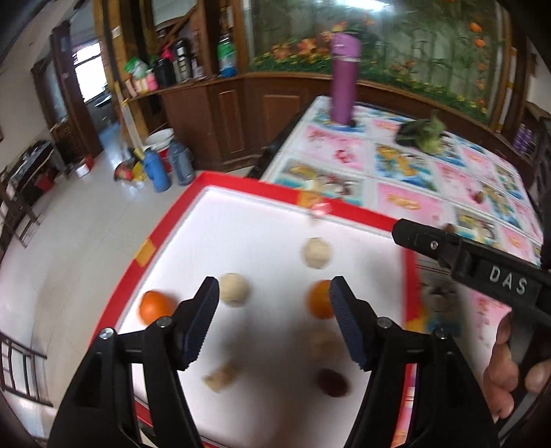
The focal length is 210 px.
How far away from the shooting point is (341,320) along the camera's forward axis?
0.297ft

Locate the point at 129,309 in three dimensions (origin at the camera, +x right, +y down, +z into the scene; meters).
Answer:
(-0.141, 0.081, 0.161)

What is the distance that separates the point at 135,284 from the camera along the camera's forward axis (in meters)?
0.17

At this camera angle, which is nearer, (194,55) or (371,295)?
(371,295)

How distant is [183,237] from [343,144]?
32.9cm

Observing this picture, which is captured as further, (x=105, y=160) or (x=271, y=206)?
(x=105, y=160)

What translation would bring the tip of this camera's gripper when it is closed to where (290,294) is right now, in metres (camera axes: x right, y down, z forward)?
(0.016, 0.025, 0.051)

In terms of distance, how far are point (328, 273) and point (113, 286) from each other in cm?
133.3

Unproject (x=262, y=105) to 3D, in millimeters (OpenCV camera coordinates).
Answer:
(-72, -803, 1232)

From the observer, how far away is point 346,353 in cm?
14.5

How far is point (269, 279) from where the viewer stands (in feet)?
0.63

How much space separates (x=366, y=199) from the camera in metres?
0.27

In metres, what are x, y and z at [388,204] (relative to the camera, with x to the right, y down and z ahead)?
(0.162, -0.032, 0.266)

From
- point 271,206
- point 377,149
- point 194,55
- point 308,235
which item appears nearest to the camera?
point 308,235

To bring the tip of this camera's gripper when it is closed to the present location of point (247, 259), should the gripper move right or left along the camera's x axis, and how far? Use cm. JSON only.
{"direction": "left", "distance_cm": 2.5}

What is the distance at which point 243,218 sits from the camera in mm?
238

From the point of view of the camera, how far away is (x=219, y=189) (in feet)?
0.86

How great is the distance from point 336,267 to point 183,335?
0.535ft

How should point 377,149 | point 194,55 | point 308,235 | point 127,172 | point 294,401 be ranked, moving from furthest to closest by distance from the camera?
point 127,172, point 194,55, point 377,149, point 308,235, point 294,401

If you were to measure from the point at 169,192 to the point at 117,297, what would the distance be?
5.035 ft

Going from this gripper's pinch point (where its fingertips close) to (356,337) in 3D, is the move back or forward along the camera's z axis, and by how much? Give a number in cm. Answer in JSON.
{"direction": "back", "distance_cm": 5.8}

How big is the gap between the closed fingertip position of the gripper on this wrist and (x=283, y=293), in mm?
58

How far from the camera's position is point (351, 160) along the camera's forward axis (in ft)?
1.10

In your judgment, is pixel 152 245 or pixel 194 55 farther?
pixel 194 55

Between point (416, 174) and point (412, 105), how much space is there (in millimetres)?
1027

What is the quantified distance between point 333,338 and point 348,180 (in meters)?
0.23

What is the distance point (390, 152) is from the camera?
1.173 feet
